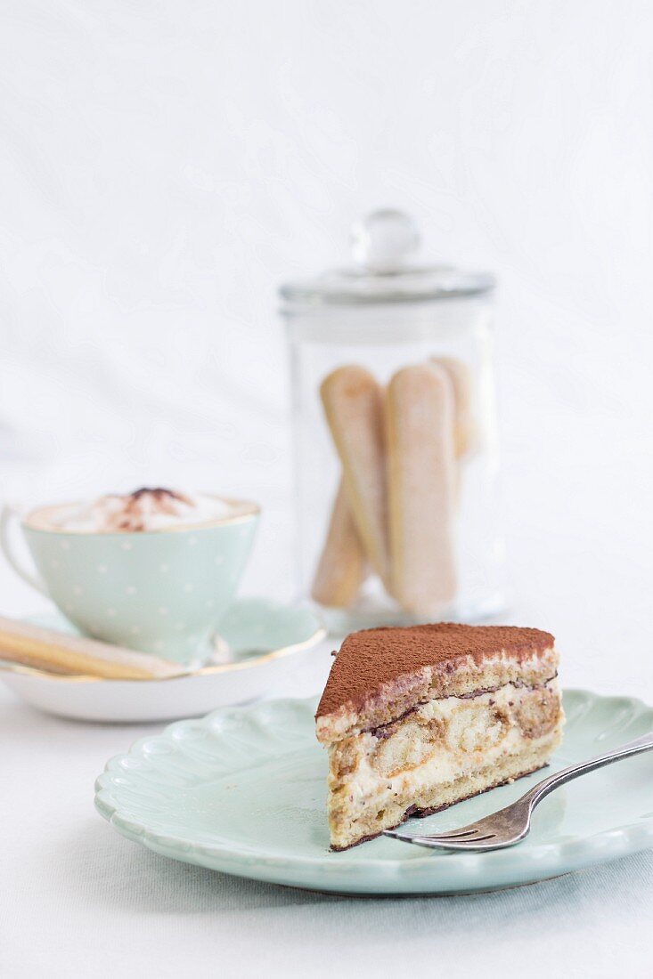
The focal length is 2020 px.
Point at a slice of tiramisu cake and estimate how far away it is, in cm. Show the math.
Position in the image: (434, 721)
Edge pixels: (330, 773), (557, 656)
Size in pixels = sqrt((557 - 330)**2 + (773 - 656)**2) = 255 px
True size ~ 8.9 cm
Distance = focal length * true size / size in pixels = 2020 * 8.9 / 255 = 70.5 cm
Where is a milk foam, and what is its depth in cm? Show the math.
Position in the image: (142, 511)
Edge pixels: (51, 519), (230, 505)
Size in pixels = sqrt((230 - 51)**2 + (519 - 505)**2) = 180 px
True size ~ 7.4 cm
Distance = focal length * true size / size in pixels = 2020 * 7.4 / 180 = 83.0 cm
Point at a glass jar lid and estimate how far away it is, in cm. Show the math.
Position in the image: (387, 270)
Edge pixels: (281, 289), (493, 275)
Size in pixels = sqrt((493 - 281)**2 + (289 - 275)**2) = 212 px
True size ~ 9.7 cm
Distance = focal length * true size / size in pixels = 2020 * 9.7 / 212 = 92.4 cm
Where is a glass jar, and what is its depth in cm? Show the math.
Position in the image: (395, 437)
Edge pixels: (383, 211), (404, 622)
Size in pixels = sqrt((404 - 383)**2 + (622 - 211)**2) = 412 px
True size ~ 18.9 cm
Distance = focal length * true size / size in pixels = 2020 * 18.9 / 412 = 92.7 cm
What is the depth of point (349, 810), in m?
0.662
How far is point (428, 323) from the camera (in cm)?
93.0
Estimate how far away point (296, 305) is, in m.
0.937
